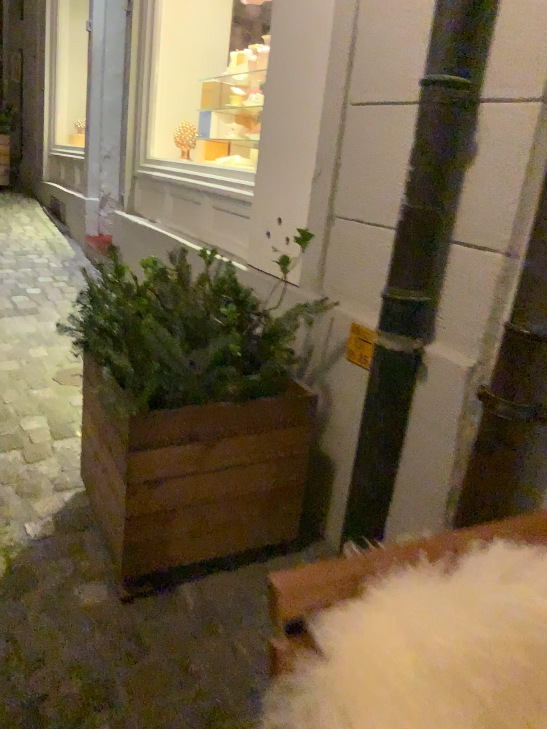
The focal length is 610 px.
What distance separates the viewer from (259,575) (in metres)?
1.72

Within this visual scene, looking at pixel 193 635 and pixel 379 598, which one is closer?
pixel 379 598

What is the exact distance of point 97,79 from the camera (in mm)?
4285

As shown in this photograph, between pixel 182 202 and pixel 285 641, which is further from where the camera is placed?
pixel 182 202

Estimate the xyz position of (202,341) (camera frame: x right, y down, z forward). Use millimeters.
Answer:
(-187, -39, 1617)

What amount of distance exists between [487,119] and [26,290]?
2993 mm

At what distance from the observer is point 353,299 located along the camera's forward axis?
1771 mm

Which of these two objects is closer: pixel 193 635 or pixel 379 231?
pixel 193 635

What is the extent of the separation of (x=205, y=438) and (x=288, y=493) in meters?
0.35

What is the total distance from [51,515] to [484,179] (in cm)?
153

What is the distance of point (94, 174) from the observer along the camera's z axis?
4492 mm

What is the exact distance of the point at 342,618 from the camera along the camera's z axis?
0.58 metres

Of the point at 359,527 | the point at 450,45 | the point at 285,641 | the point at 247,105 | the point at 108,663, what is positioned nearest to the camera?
the point at 285,641

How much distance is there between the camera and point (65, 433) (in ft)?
7.32

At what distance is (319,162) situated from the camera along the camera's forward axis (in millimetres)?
1878

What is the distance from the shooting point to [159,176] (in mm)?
3232

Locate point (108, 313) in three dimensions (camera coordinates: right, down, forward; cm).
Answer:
(-41, -11, 153)

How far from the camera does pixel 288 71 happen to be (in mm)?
2043

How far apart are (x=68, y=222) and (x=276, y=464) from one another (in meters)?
3.91

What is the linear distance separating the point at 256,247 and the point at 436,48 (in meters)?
1.11

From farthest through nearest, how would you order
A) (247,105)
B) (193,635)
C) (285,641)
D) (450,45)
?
1. (247,105)
2. (193,635)
3. (450,45)
4. (285,641)

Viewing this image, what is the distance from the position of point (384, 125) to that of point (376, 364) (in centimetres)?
66

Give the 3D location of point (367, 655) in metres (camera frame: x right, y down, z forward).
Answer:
(0.09, 0.27, 0.55)
